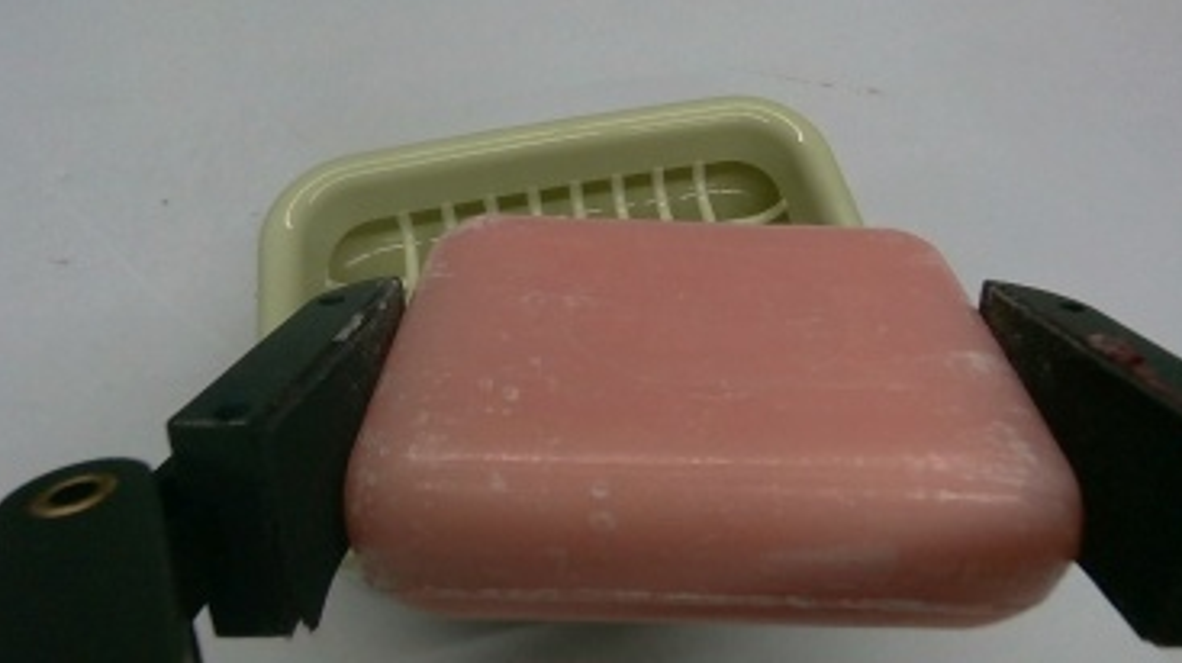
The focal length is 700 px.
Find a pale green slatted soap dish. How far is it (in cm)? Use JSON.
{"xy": [562, 181], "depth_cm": 16.0}
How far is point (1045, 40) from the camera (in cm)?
21.6
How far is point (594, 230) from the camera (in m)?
0.097
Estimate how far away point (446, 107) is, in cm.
19.7
